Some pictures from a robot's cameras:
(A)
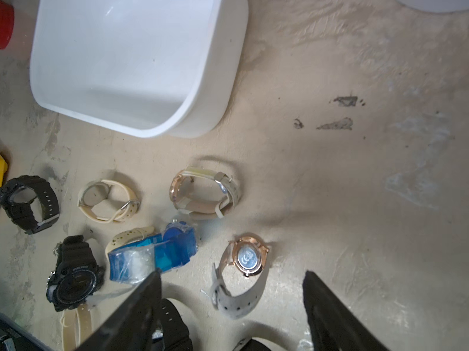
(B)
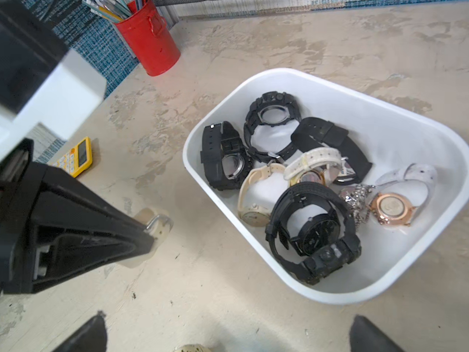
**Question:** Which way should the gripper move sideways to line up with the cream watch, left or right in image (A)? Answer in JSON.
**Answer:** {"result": "left"}

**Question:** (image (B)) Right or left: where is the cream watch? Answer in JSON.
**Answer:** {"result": "right"}

